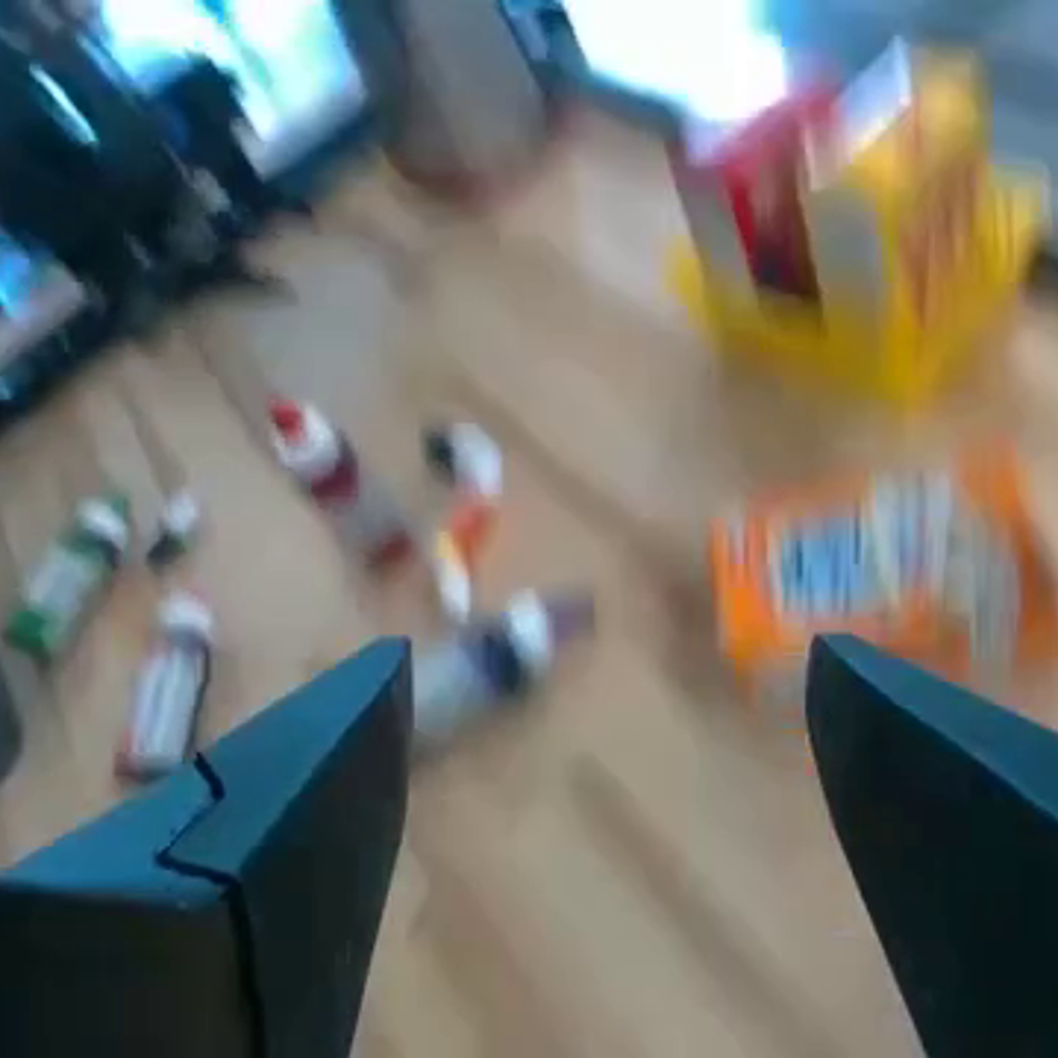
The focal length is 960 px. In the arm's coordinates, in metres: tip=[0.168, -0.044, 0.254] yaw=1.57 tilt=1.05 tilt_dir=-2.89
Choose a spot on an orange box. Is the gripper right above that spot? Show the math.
Orange box: at (894, 556)
Where the gripper would land: (906, 1035)
Error right in the image ~ 0.034 m
Error up in the image ~ 0.156 m
Image right, in the arm's axes = (cos(yaw), sin(yaw)) = (cos(1.57), sin(1.57)) = (0.001, 1.000)
Image up, in the arm's axes = (-sin(yaw), cos(yaw)) = (-1.000, 0.001)
Move = error right * image right + error up * image up = 0.034 * (0.001, 1.000) + 0.156 * (-1.000, 0.001) = (-0.156, 0.034) m
Goal = tip + move = (0.168, -0.044) + (-0.156, 0.034) = (0.012, -0.010) m
Distance to move = sqrt((-0.156)**2 + 0.034**2) = 0.160 m
Lined up (within 0.02 m)? 0.160 >= 0.02, so no
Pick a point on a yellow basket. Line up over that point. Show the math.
Yellow basket: at (889, 357)
Where the gripper would land: (906, 1035)
Error right in the image ~ 0.053 m
Error up in the image ~ 0.259 m
Image right, in the arm's axes = (cos(yaw), sin(yaw)) = (cos(1.57), sin(1.57)) = (0.001, 1.000)
Image up, in the arm's axes = (-sin(yaw), cos(yaw)) = (-1.000, 0.001)
Move = error right * image right + error up * image up = 0.053 * (0.001, 1.000) + 0.259 * (-1.000, 0.001) = (-0.259, 0.053) m
Goal = tip + move = (0.168, -0.044) + (-0.259, 0.053) = (-0.091, 0.009) m
Distance to move = sqrt((-0.259)**2 + 0.053**2) = 0.264 m
Lined up before moving (within 0.02 m)? 0.264 >= 0.02, so no
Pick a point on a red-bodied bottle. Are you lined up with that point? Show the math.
Red-bodied bottle: at (315, 451)
Where the gripper would land: (906, 1035)
Error right in the image ~ -0.204 m
Error up in the image ~ 0.246 m
Image right, in the arm's axes = (cos(yaw), sin(yaw)) = (cos(1.57), sin(1.57)) = (0.001, 1.000)
Image up, in the arm's axes = (-sin(yaw), cos(yaw)) = (-1.000, 0.001)
Move = error right * image right + error up * image up = -0.204 * (0.001, 1.000) + 0.246 * (-1.000, 0.001) = (-0.246, -0.204) m
Goal = tip + move = (0.168, -0.044) + (-0.246, -0.204) = (-0.078, -0.248) m
Distance to move = sqrt((-0.246)**2 + (-0.204)**2) = 0.320 m
Lined up (within 0.02 m)? 0.320 >= 0.02, so no
